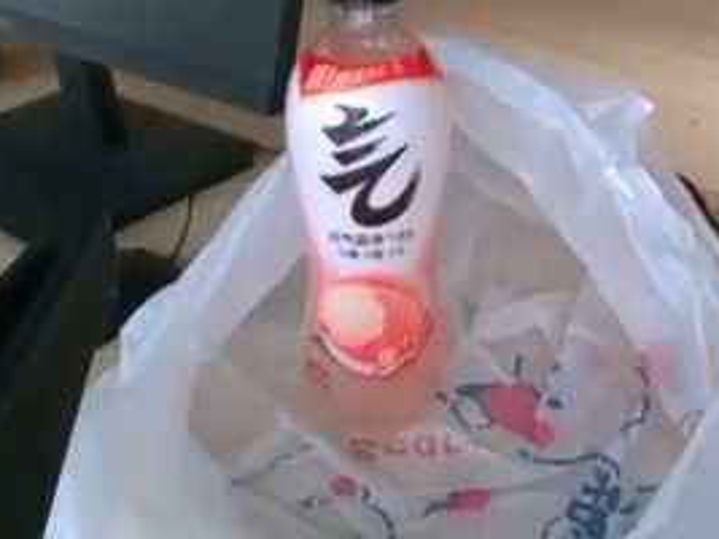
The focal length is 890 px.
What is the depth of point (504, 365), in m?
0.434
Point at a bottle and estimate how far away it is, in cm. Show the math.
Pixel: (364, 111)
Edge pixels: (300, 191), (442, 191)
Apparent span = 442 - 300 = 142 px
Real span: about 5.5 cm
Depth = focal length * real span / apparent span = 890 * 5.5 / 142 = 34.5 cm
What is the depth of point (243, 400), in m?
0.396
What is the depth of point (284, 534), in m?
0.344
